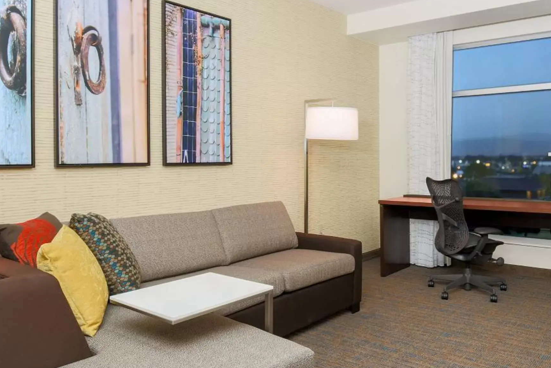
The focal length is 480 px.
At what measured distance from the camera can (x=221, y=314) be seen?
266cm

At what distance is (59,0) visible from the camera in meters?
3.05

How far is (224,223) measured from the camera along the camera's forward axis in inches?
145

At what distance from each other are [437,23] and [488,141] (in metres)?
1.40

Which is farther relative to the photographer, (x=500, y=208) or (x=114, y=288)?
(x=500, y=208)

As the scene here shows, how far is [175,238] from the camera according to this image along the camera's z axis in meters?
3.32

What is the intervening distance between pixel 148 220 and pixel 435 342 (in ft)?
6.66

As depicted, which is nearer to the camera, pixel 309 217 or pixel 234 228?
pixel 234 228

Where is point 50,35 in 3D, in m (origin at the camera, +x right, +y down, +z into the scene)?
(-1.33, -0.89, 3.05)

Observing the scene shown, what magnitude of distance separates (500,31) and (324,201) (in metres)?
2.55

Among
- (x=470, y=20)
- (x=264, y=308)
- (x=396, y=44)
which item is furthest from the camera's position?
(x=396, y=44)

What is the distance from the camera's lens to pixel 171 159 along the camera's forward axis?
12.0 ft

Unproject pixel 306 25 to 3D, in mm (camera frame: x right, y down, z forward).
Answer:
(310, -1569, 4706)

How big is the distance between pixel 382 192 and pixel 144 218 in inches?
131

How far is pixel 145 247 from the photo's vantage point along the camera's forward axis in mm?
3137

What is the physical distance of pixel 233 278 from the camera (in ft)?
7.68

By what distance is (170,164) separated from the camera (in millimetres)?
3653

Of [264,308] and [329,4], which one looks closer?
[264,308]

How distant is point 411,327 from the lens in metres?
3.38

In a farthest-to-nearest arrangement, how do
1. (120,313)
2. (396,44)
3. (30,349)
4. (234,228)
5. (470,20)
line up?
1. (396,44)
2. (470,20)
3. (234,228)
4. (120,313)
5. (30,349)

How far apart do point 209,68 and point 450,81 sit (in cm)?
271

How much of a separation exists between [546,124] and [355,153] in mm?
2027

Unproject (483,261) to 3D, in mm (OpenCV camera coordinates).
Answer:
(1822, 678, 4062)
